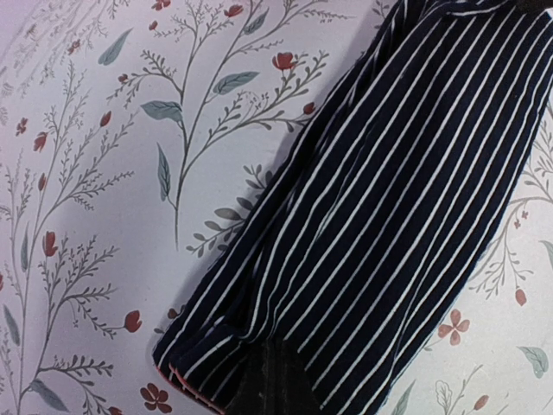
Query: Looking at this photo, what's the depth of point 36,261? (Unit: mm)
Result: 137 mm
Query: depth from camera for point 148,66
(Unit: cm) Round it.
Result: 15 cm
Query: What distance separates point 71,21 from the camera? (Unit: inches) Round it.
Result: 7 in
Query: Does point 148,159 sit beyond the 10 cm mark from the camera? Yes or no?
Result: yes
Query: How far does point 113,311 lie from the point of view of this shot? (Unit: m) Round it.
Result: 0.12 m
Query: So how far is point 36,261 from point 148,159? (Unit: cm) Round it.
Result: 10 cm
